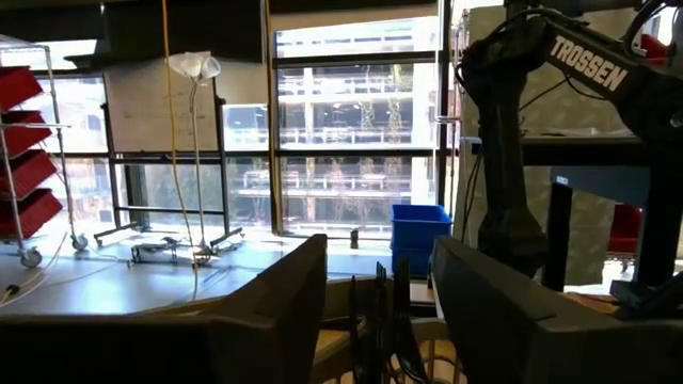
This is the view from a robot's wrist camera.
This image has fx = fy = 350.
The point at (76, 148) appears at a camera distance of 2.19 meters.
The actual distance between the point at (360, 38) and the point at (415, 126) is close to 0.60 meters.
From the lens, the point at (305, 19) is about 1.94 meters away.
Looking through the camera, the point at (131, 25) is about 1.96 meters away.
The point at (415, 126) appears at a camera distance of 2.08 meters.
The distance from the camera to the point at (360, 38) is 2.00 meters.
